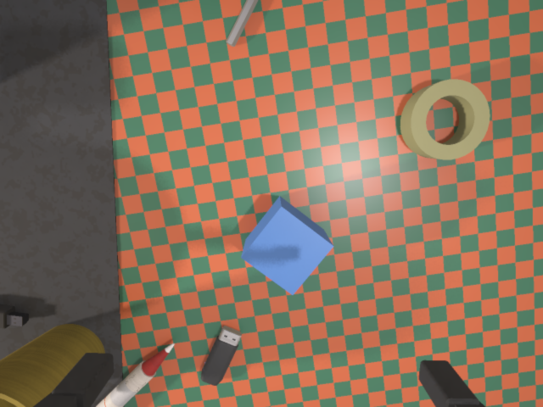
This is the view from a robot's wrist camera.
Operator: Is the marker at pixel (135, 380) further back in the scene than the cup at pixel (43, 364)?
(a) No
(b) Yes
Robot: (b) Yes
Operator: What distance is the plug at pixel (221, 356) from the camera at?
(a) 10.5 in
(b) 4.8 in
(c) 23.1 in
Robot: (a) 10.5 in
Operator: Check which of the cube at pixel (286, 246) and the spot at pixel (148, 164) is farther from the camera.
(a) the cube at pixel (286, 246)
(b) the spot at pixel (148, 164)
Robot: (b) the spot at pixel (148, 164)
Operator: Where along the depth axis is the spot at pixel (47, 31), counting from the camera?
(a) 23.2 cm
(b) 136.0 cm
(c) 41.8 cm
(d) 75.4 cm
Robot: (a) 23.2 cm
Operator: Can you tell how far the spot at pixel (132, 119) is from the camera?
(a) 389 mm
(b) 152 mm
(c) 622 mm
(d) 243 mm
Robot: (d) 243 mm
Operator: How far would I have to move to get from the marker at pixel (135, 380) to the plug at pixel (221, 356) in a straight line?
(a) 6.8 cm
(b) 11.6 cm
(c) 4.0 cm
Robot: (a) 6.8 cm
